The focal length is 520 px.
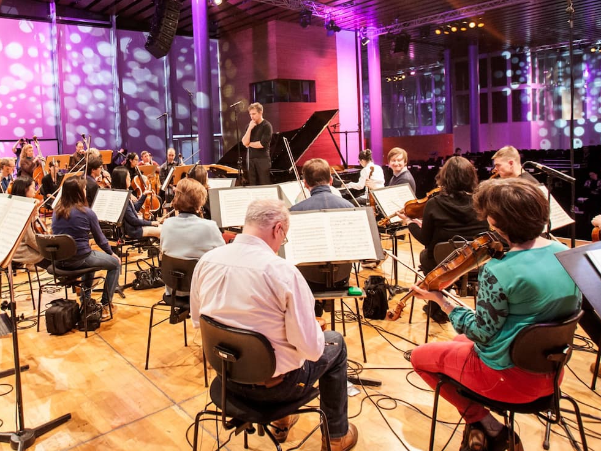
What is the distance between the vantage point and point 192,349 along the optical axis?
13.5 feet

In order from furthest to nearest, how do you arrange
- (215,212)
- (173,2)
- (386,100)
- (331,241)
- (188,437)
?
(386,100) → (173,2) → (215,212) → (331,241) → (188,437)

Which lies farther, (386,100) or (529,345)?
(386,100)

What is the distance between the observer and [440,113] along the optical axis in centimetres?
1887

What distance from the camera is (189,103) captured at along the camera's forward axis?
14473 mm

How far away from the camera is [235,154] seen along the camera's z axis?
9307mm

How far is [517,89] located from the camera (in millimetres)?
18578

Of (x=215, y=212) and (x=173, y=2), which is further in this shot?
(x=173, y=2)

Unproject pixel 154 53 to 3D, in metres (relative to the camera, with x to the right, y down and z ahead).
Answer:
(-3.20, -3.78, 11.20)

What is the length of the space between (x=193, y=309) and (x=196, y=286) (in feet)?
0.49

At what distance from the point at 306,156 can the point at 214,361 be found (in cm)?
1199

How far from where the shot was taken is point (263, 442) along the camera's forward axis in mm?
2890

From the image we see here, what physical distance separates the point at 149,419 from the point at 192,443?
42 cm

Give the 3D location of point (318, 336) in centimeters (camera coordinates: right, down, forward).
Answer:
(7, 46, 222)

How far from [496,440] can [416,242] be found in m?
6.02

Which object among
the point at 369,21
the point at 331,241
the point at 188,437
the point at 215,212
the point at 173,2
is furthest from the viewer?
the point at 369,21

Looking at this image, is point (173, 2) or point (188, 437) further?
point (173, 2)

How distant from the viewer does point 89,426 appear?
2939 mm

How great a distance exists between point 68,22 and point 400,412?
41.4ft

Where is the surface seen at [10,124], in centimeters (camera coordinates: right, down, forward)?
(-671, -237, 1134)

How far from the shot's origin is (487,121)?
18.9 m

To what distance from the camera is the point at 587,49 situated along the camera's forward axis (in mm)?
17487

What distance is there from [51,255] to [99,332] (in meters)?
0.83
